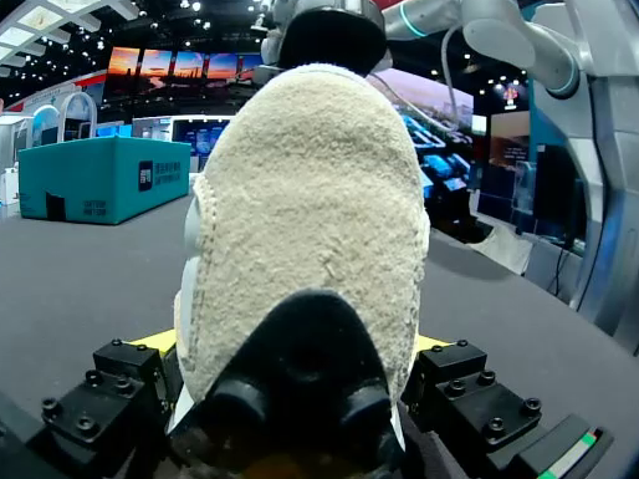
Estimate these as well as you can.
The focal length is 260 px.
Input: How far does the camera sit from point (218, 79)?
A: 179 inches
B: 44 inches
C: 22 inches
D: 89 inches
Output: A: 179 inches
Input: In this picture, how far from the camera is point (174, 181)?
A: 21 inches
B: 44 inches
Output: A: 21 inches
Input: Give me the range from the camera to point (88, 164).
A: 11 inches
B: 16 inches
C: 5 inches
D: 8 inches
Output: A: 11 inches
Input: Estimate the camera's range to point (183, 169).
A: 44 inches
B: 23 inches
Output: B: 23 inches
Input: Which lies at a shorter distance from the camera: point (153, 83) or point (267, 115)?
A: point (153, 83)
B: point (267, 115)
Output: B: point (267, 115)
Input: Say how far point (153, 83) is from point (218, 79).
A: 25 inches
B: 38 inches
C: 58 inches
D: 16 inches
Output: C: 58 inches
Input: Point (122, 169) is less than 7.7 inches from camera, true?
A: No
B: Yes
Output: A: No
Input: How distant is point (174, 181) from point (88, 164)?
A: 21 inches
B: 10 inches
C: 42 inches
Output: B: 10 inches
